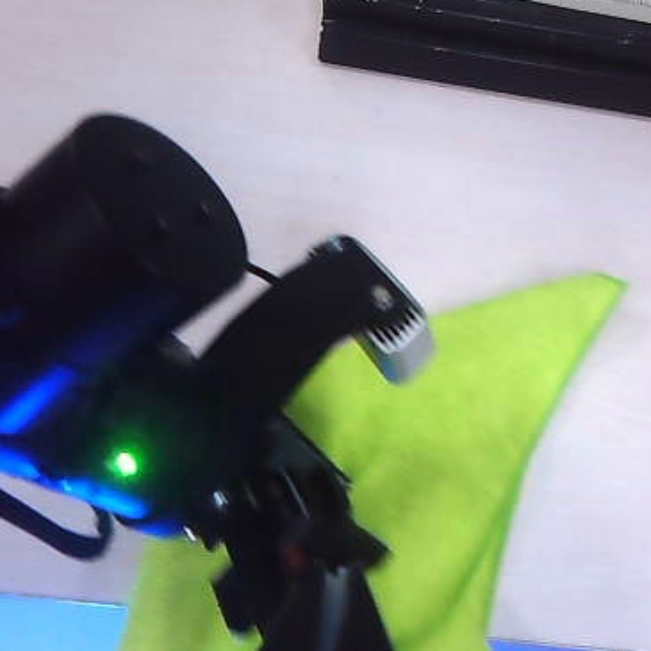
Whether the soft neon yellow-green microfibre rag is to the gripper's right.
Yep.
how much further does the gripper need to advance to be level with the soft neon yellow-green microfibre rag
23.1 cm.
